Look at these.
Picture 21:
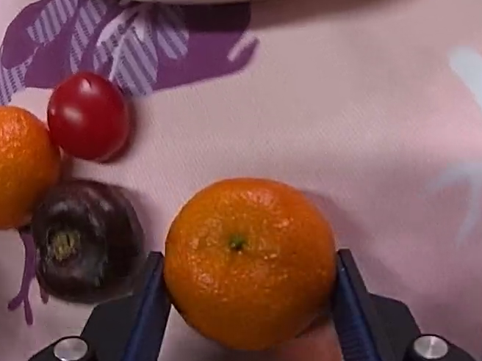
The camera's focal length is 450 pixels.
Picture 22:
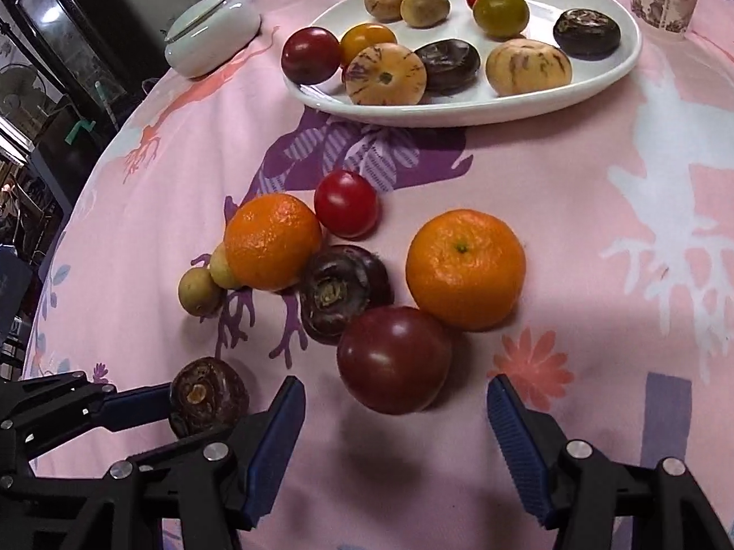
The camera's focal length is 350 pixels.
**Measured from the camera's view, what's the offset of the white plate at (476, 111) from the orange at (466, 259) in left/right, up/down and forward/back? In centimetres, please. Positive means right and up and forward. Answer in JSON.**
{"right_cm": 1.2, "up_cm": 6.9, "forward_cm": 2.2}

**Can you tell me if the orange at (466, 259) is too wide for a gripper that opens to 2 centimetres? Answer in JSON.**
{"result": true}

